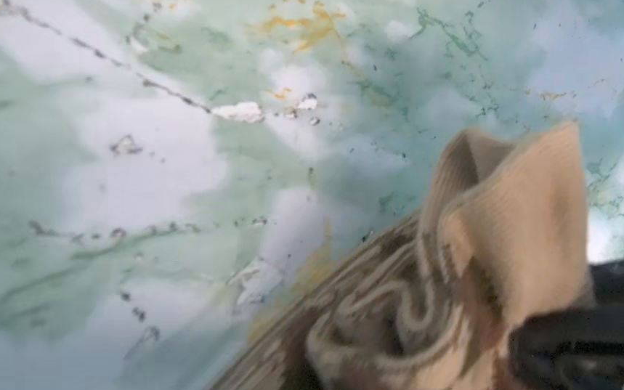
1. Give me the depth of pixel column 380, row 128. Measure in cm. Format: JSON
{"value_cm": 13.3}
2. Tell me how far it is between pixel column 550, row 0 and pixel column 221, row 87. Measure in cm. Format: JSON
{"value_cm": 14.2}
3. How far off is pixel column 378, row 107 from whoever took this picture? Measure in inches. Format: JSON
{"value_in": 5.3}
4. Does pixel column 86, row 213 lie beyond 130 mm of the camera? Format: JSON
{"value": false}
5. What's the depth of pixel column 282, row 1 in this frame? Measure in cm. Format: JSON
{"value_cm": 12.0}
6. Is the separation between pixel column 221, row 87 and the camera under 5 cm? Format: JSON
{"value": false}
